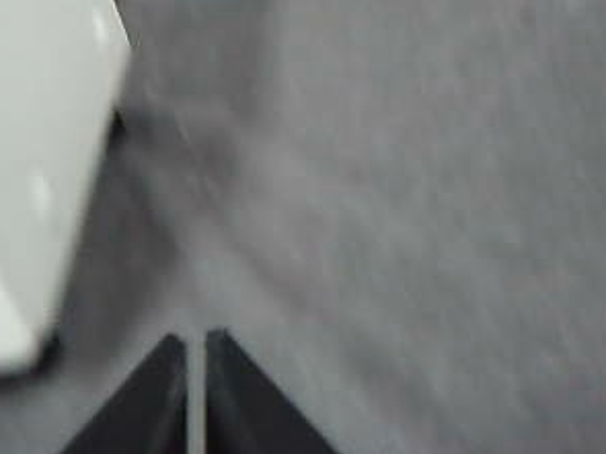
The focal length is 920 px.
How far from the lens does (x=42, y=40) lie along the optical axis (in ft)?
1.08

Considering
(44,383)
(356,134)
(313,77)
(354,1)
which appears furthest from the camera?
(354,1)

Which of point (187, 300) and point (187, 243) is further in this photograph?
point (187, 243)

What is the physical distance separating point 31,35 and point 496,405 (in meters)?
0.20

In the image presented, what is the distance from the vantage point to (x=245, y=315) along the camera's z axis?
12.86 inches

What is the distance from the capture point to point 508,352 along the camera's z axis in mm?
290

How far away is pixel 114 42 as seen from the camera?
16.41 inches

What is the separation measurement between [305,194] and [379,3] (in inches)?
6.29

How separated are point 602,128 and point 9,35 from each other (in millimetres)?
221

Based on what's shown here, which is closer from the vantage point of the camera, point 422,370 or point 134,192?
point 422,370

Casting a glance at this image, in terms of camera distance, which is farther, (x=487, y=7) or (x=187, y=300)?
(x=487, y=7)

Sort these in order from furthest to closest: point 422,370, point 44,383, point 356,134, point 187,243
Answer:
1. point 356,134
2. point 187,243
3. point 44,383
4. point 422,370

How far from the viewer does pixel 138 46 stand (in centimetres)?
51.4

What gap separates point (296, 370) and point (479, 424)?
5.9cm

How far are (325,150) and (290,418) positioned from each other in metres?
0.30

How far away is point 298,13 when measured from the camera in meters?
0.50

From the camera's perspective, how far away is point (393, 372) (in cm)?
29.4

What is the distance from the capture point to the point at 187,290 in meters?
0.34

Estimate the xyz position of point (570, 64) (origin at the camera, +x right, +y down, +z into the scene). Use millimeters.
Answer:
(111, -69, 401)

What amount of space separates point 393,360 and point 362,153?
11.3 cm

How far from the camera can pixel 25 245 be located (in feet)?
0.95

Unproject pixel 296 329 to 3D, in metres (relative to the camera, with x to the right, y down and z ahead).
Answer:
(-0.002, 0.034, 0.316)

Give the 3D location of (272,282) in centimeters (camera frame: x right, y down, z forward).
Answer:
(-1.1, 2.0, 33.6)
